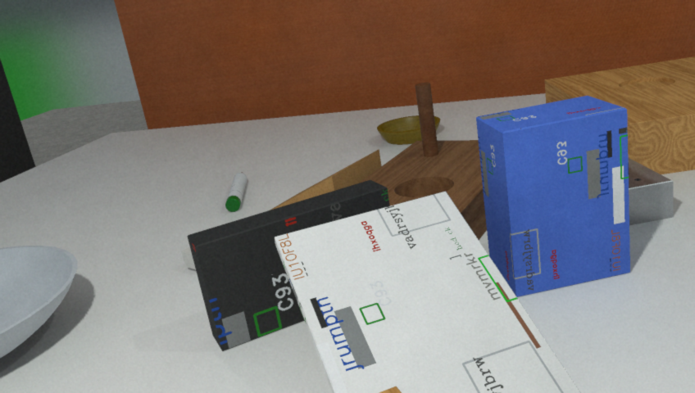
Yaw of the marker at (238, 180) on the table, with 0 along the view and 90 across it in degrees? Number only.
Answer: 1
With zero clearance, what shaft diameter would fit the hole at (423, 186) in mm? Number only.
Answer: 44
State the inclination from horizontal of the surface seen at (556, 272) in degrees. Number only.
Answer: 90
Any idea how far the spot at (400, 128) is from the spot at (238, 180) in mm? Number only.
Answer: 219
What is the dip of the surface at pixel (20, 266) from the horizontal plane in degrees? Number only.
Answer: 47
